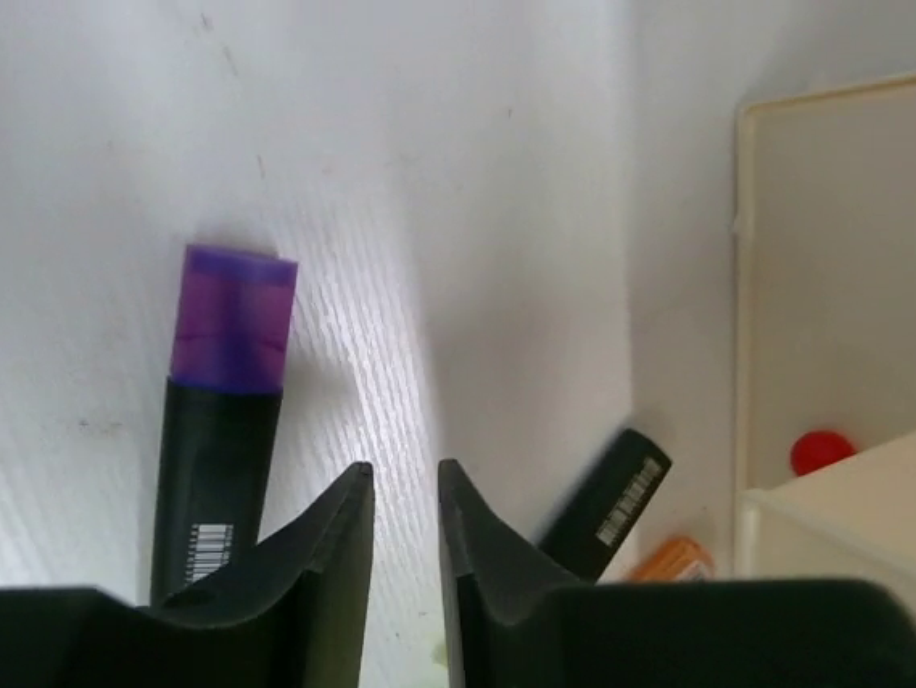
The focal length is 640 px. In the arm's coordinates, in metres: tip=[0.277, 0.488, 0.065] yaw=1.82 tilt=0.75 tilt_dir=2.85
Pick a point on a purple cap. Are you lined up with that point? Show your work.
Purple cap: pixel (237, 294)
Going straight down, the gripper lands at: (354, 430)
Gap right in the image ~ -0.031 m
Gap up in the image ~ 0.042 m
Image right, in the arm's axes = (cos(yaw), sin(yaw)) = (cos(1.82), sin(1.82)) = (-0.247, 0.969)
Image up, in the arm's axes = (-sin(yaw), cos(yaw)) = (-0.969, -0.247)
Move = gap right * image right + gap up * image up = -0.031 * (-0.247, 0.969) + 0.042 * (-0.969, -0.247) = (-0.033, -0.040) m
Target = tip + move = (0.277, 0.488) + (-0.033, -0.040) = (0.244, 0.448) m
Length of the move = sqrt((-0.033)**2 + (-0.040)**2) = 0.052 m
Lined up (within 0.02 m)? 0.052 >= 0.02, so no
